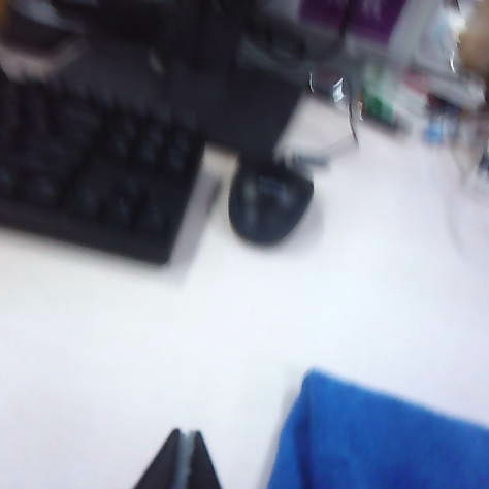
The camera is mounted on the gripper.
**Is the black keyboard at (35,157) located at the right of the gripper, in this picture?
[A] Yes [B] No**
B

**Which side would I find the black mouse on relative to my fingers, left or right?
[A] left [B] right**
B

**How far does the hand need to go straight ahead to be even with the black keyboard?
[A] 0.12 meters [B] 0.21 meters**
B

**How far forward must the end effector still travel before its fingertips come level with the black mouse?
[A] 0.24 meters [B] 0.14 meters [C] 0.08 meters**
A

